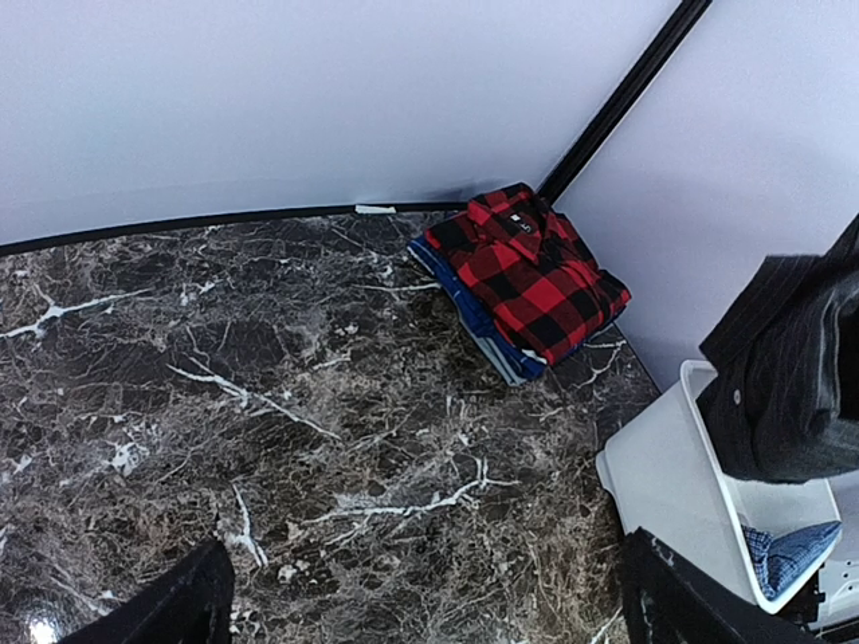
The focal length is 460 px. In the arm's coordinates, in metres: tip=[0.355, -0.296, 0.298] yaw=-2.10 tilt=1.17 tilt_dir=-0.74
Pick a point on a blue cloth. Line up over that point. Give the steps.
Blue cloth: at (780, 573)
Where the gripper would land: (265, 616)
Error right in the picture ~ 0.414 m
Error up in the picture ~ -0.010 m, after correcting for the viewing angle (in raw pixels, the point is above the landing spot)
Picture right, in the arm's axes = (cos(yaw), sin(yaw)) = (cos(-2.10), sin(-2.10)) = (-0.505, -0.863)
Picture up, in the arm's axes = (-sin(yaw), cos(yaw)) = (0.863, -0.505)
Move = error right * picture right + error up * picture up = 0.414 * (-0.505, -0.863) + (-0.010) * (0.863, -0.505) = (-0.218, -0.352) m
Goal = tip + move = (0.355, -0.296) + (-0.218, -0.352) = (0.137, -0.648) m
Distance to move = sqrt((-0.218)**2 + (-0.352)**2) = 0.414 m
Lined up already (within 0.02 m)? 0.414 >= 0.02, so no
